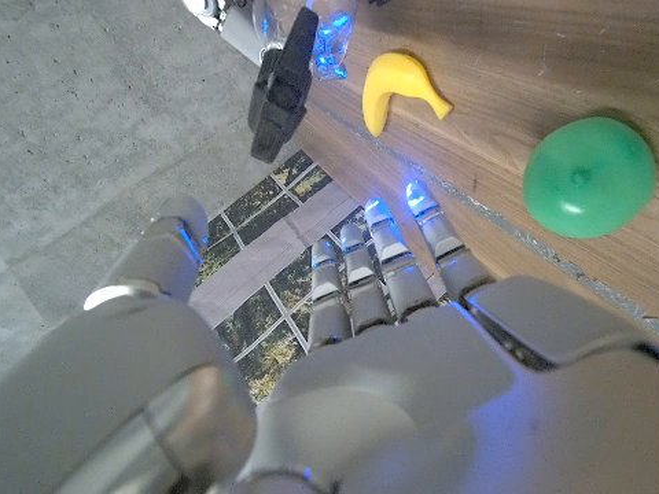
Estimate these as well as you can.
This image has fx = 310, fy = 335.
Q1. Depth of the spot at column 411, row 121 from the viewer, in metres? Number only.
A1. 0.390

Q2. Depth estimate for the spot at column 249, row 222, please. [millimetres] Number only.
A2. 961

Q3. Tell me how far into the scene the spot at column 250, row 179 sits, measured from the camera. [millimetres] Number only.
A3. 1058

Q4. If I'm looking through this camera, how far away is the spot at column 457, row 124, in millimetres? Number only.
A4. 318

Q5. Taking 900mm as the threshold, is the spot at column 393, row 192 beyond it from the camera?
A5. no

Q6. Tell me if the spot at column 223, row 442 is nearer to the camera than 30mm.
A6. no

